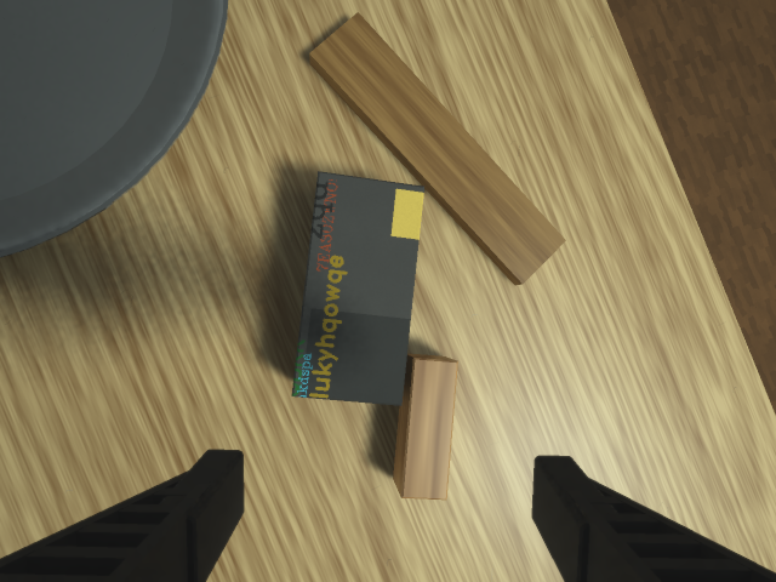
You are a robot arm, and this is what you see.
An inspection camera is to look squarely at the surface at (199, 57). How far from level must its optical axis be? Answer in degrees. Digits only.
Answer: 65
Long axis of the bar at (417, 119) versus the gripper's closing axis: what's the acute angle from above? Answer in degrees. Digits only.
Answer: 45
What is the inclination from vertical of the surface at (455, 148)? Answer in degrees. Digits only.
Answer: 90
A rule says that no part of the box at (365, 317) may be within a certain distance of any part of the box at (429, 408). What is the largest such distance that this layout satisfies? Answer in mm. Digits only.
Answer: 5
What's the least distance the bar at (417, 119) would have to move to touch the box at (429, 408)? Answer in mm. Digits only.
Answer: 51
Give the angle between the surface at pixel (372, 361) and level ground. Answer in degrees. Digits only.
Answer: 0
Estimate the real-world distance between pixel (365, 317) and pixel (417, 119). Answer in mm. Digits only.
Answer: 103
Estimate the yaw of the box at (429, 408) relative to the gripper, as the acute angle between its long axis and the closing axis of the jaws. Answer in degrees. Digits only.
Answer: 86
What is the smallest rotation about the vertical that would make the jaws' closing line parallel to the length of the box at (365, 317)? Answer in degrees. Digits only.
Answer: 85
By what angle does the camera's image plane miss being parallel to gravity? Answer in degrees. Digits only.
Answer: 82
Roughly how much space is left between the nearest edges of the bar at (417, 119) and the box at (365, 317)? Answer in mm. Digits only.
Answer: 11
